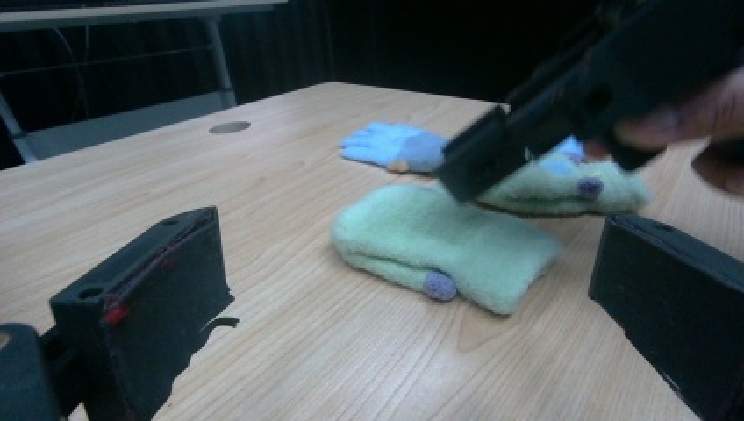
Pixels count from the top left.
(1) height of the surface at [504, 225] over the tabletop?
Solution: about 22 millimetres
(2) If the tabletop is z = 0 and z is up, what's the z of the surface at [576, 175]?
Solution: about 20 millimetres
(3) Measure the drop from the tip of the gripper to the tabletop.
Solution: about 70 millimetres
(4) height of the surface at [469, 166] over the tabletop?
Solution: about 62 millimetres
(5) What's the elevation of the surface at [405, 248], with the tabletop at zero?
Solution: about 19 millimetres
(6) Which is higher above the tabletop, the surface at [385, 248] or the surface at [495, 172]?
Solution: the surface at [495, 172]
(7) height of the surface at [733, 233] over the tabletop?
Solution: about 0 millimetres
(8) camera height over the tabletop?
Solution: about 133 millimetres
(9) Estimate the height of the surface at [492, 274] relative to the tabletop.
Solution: about 17 millimetres
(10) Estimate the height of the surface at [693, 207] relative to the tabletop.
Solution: about 0 millimetres
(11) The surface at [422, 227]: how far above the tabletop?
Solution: about 22 millimetres
